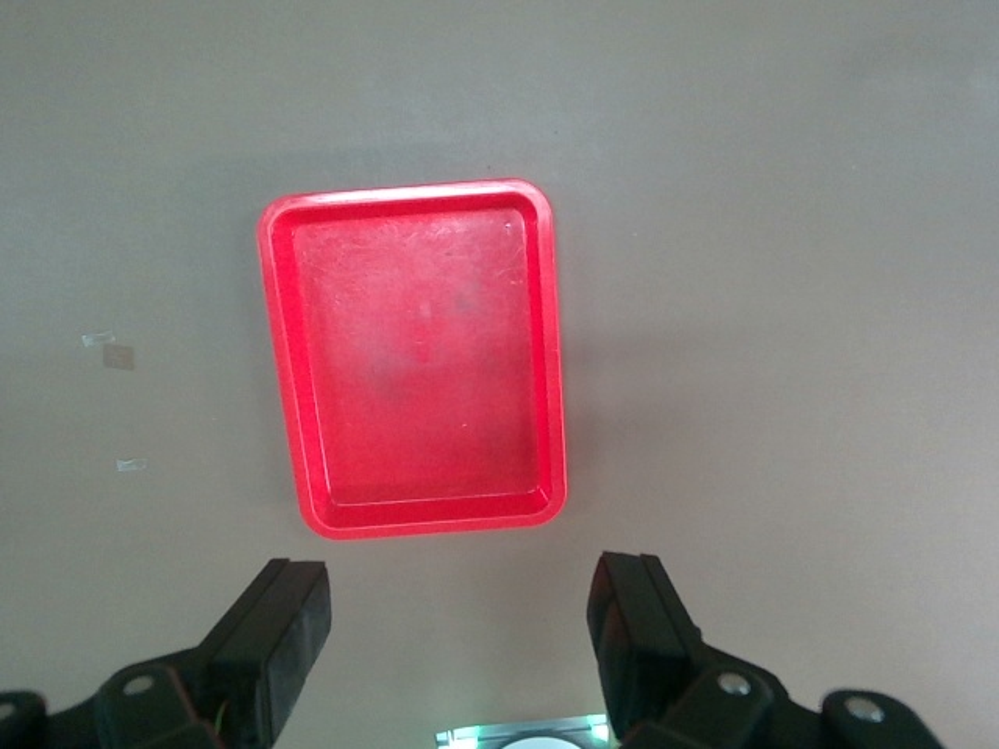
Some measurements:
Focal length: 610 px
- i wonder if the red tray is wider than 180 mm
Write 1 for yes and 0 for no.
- 1
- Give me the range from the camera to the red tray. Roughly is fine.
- 576 mm.
